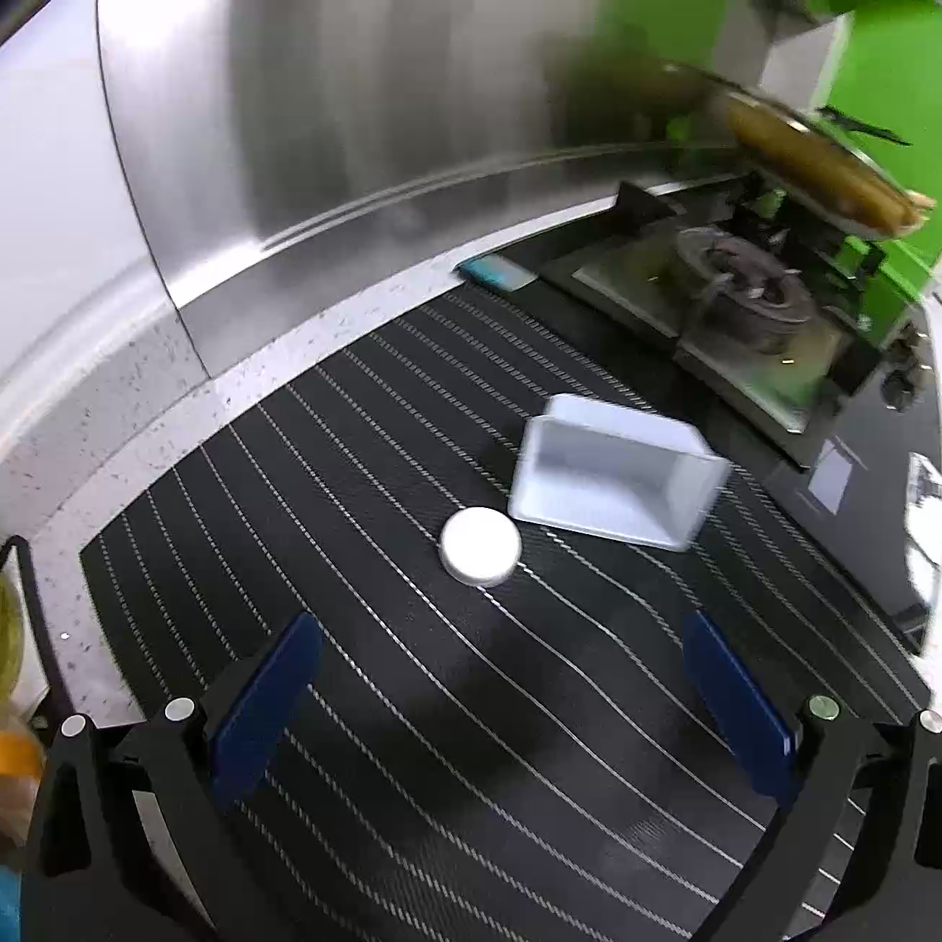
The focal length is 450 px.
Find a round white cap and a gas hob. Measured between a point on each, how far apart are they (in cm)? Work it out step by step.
Round white cap: at (481, 545), depth ≈ 17.8 cm
Gas hob: at (737, 312), depth ≈ 25.3 cm
Difference across the image ≈ 21.9 cm
Depth difference = 25.3 - 17.8 = 7.5 cm
Straight-line distance = √(difference across the image² + depth difference²) = √(21.9² + 7.5²) = 23.1 cm
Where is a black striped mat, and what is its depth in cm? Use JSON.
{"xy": [461, 725], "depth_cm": 15.4}
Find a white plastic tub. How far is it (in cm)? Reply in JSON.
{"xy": [614, 475], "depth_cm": 18.7}
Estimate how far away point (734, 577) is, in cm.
19.6
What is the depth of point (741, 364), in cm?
26.1
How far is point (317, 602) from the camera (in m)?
0.172
